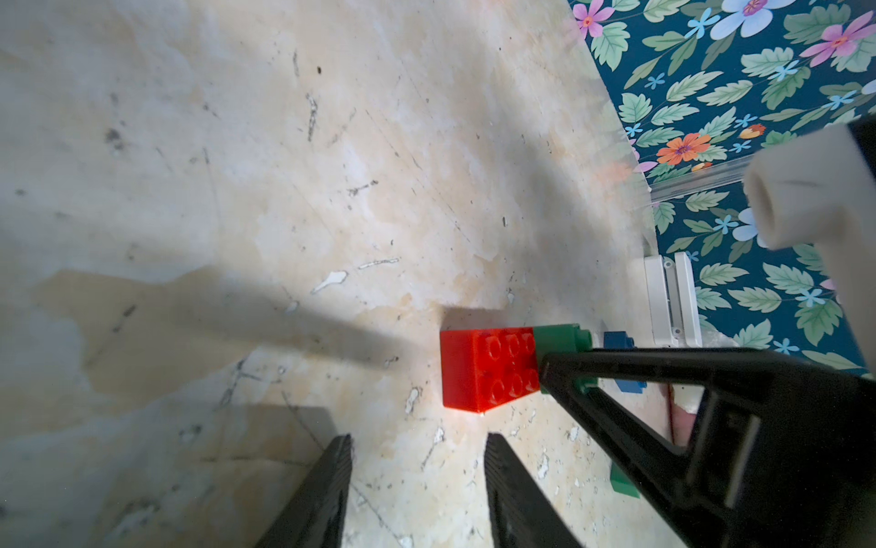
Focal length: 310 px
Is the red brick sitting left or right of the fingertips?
right
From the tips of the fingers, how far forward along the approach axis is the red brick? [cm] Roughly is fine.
4 cm
